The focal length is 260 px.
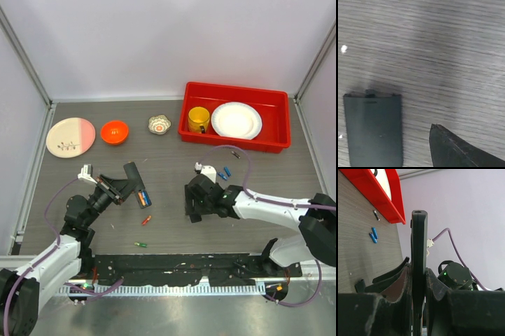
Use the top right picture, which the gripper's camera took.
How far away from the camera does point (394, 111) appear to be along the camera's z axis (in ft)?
0.537

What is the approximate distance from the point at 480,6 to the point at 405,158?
0.106 m

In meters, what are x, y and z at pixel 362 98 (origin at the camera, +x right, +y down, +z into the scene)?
(-0.038, 0.010, 0.161)

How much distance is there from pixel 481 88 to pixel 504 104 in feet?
0.055

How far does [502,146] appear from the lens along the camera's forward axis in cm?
17.0

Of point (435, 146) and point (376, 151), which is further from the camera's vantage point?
point (376, 151)

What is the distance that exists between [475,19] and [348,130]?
0.105 metres

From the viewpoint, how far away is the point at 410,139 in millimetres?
172

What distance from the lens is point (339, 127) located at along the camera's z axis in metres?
0.171

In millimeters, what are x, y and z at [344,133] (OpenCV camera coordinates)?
(-53, 35, 172)

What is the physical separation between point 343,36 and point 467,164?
0.107m

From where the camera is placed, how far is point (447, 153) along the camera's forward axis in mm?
117

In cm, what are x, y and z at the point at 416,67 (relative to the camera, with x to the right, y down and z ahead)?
(-0.3, -0.9, 15.9)

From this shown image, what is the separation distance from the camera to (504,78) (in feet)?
0.522

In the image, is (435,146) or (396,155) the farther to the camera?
(396,155)

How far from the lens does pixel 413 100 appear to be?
16.4 centimetres

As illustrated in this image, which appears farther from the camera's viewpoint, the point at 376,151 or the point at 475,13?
the point at 376,151

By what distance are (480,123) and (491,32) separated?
0.181 ft

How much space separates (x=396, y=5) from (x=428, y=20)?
0.066 feet

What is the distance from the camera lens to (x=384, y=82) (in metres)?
0.162

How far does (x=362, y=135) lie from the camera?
0.168m
